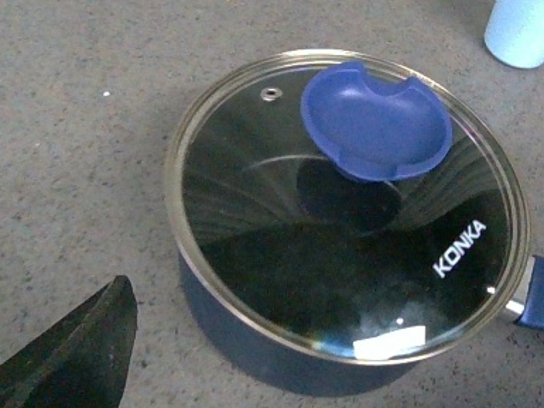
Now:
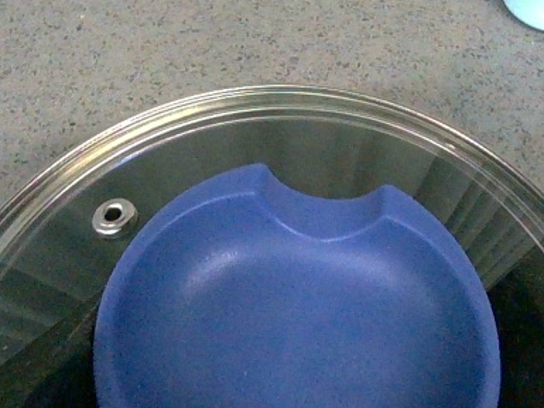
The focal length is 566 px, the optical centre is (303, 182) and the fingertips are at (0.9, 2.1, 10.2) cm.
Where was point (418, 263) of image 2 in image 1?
[424, 107]
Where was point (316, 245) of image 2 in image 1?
[382, 96]
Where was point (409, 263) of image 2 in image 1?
[420, 106]
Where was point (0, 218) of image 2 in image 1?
[205, 93]
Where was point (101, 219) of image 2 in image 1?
[265, 94]
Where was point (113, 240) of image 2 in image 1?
[271, 102]
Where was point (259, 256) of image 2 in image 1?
[357, 98]
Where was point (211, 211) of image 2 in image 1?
[341, 74]
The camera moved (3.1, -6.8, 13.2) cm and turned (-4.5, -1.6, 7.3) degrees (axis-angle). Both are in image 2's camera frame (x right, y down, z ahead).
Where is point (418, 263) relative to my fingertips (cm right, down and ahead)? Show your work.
Same point in image 1: (424, 107)
Lens distortion: small
Corrected for the turn = (424, 107) rotated by (4.5, 1.6, -7.3) degrees = (429, 44)
Parallax in y = 44 - 263 = -219 px
Pixels from centre = 44 - 182 = -138 px
Depth = (focal length × move down - pixels from centre × move ahead) / parallax = (566 × (-6.8) - (-138) × 13.2) / (-219) = (-3848.8 - (-1821.6)) / (-219) = -2027.2 / (-219) = 9.3 cm
Right of the camera = (x - centre x) × depth / focal length = (418 - 303) × 9.3 / 566 = 1.9 cm
Down from the camera = (y - centre y) × depth / focal length = (263 - 182) × 9.3 / 566 = 1.3 cm
Offset = (right, down, depth) - fingertips = (1.9, 1.3, 9.3) - (0.9, 2.1, 10.2) = (1.0, -0.8, -0.9) cm
Between the fingers? maybe
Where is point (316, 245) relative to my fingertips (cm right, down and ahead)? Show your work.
Same point in image 1: (382, 96)
Lens distortion: small
Corrected for the turn = (382, 96) rotated by (4.5, 1.6, -7.3) degrees = (385, 39)
Parallax in y = 39 - 245 = -206 px
Pixels from centre = 39 - 182 = -143 px
Depth = (focal length × move down - pixels from centre × move ahead) / parallax = (566 × (-6.8) - (-143) × 13.2) / (-206) = (-3848.8 - (-1887.6)) / (-206) = -1961.2 / (-206) = 9.5 cm
Right of the camera = (x - centre x) × depth / focal length = (316 - 303) × 9.5 / 566 = 0.2 cm
Down from the camera = (y - centre y) × depth / focal length = (245 - 182) × 9.5 / 566 = 1.1 cm
Offset = (right, down, depth) - fingertips = (0.2, 1.1, 9.5) - (0.9, 2.1, 10.2) = (-0.7, -1.0, -0.7) cm
Between the fingers? maybe
